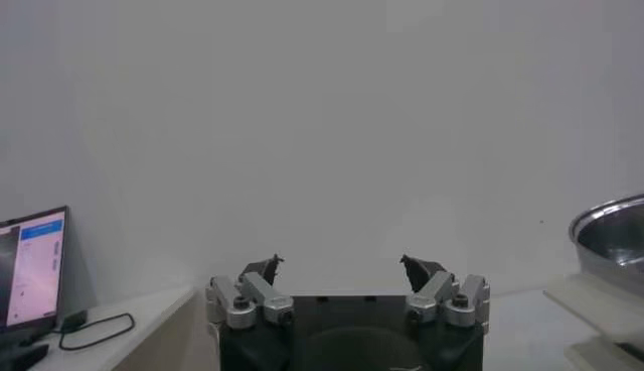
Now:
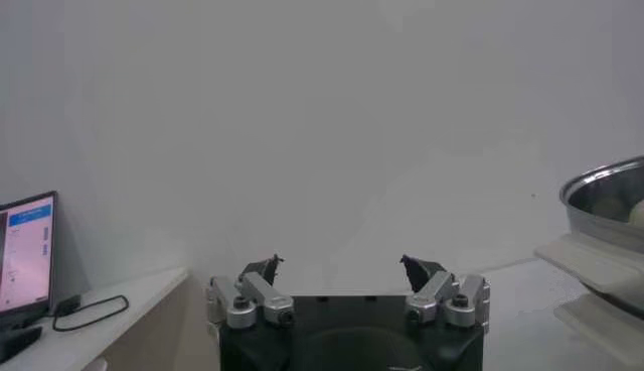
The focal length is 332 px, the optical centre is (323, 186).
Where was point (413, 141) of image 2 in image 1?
[421, 166]
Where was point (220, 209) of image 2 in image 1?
[228, 228]
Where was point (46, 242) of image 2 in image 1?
[56, 257]
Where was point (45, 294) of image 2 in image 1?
[53, 310]
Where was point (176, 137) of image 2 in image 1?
[187, 157]
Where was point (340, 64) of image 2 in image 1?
[350, 89]
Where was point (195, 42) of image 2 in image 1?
[209, 66]
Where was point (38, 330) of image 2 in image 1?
[45, 347]
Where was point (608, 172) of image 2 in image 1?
[617, 207]
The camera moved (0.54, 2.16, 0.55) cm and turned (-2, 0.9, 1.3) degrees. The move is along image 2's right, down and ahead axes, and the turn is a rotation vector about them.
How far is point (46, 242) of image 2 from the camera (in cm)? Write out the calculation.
Match in image 1: (56, 257)
Lens distortion: small
Corrected for the turn = (56, 257) rotated by (2, -0.9, -1.3) degrees = (51, 252)
Disparity in y = 252 - 242 = 10 px
Pixels from centre = 252 - 186 = 66 px
Depth = (focal length * move down - pixels from centre * move ahead) / disparity = (332 * 2.16 - 66 * 0.55) / 10 = (717.12 - 36.3) / 10 = 680.82 / 10 = 68.1 cm
